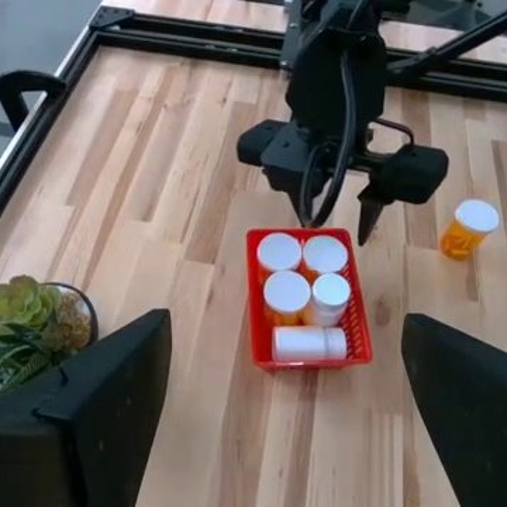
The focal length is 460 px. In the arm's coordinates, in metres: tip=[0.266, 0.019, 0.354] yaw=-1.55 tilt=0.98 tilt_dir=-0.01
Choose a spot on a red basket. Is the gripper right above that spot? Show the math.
Red basket: pixel (354, 323)
Where the gripper would land: below the image
Error right in the image ≈ 0.102 m
Error up in the image ≈ 0.167 m
Image right, in the arm's axes = (cos(yaw), sin(yaw)) = (cos(-1.55), sin(-1.55)) = (0.021, -1.000)
Image up, in the arm's axes = (-sin(yaw), cos(yaw)) = (1.000, 0.021)
Move = error right × image right + error up × image up = 0.102 × (0.021, -1.000) + 0.167 × (1.000, 0.021) = (0.169, -0.098) m
Target = tip + move = (0.266, 0.019) + (0.169, -0.098) = (0.435, -0.079) m
Distance to move = √(0.169² + (-0.098)²) = 0.195 m
Lined up (within 0.02 m)? 0.195 ≥ 0.02, so no
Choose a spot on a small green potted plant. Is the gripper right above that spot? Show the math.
Small green potted plant: pixel (41, 324)
Where the gripper would land: below the image
Error right in the image ≈ -0.187 m
Error up in the image ≈ 0.142 m
Image right, in the arm's axes = (cos(yaw), sin(yaw)) = (cos(-1.55), sin(-1.55)) = (0.021, -1.000)
Image up, in the arm's axes = (-sin(yaw), cos(yaw)) = (1.000, 0.021)
Move = error right × image right + error up × image up = -0.187 × (0.021, -1.000) + 0.142 × (1.000, 0.021) = (0.138, 0.190) m
Target = tip + move = (0.266, 0.019) + (0.138, 0.190) = (0.404, 0.209) m
Distance to move = √(0.138² + 0.190²) = 0.235 m
Lined up (within 0.02 m)? 0.235 ≥ 0.02, so no
